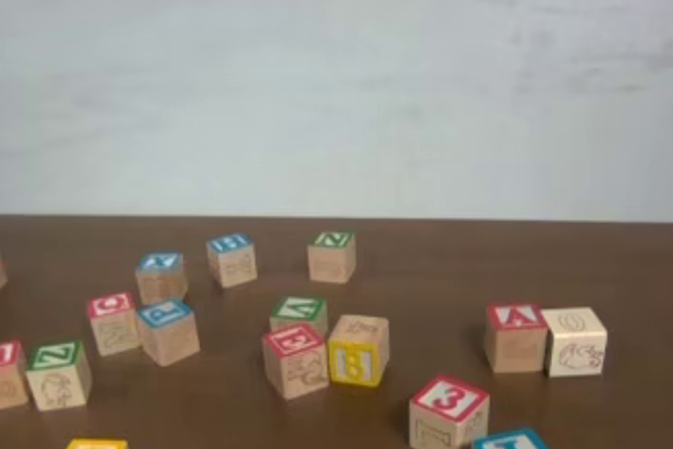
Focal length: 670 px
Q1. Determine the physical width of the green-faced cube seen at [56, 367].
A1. 1.4 in wide.

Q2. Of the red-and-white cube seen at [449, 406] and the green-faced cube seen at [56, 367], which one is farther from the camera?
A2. The green-faced cube is the more distant one.

